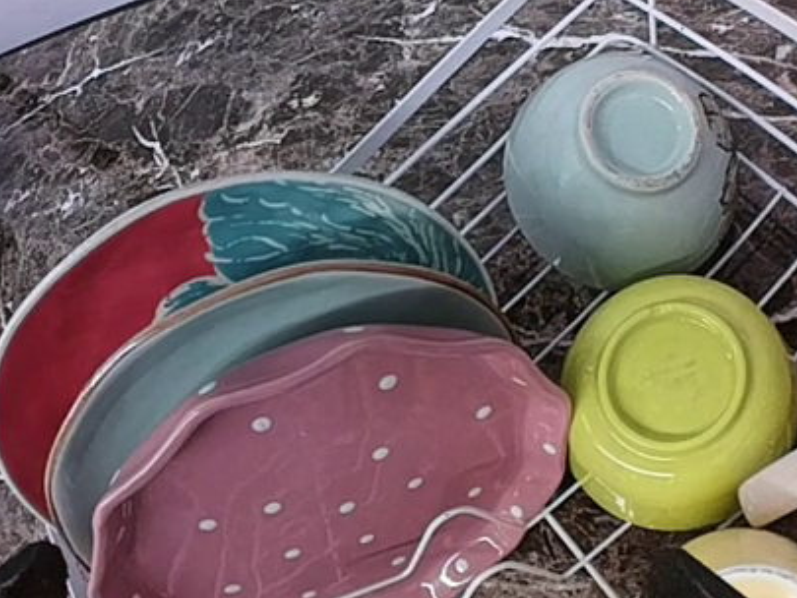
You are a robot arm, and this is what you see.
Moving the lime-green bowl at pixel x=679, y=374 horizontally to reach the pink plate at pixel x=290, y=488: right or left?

left

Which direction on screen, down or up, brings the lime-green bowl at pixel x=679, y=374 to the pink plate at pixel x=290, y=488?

down

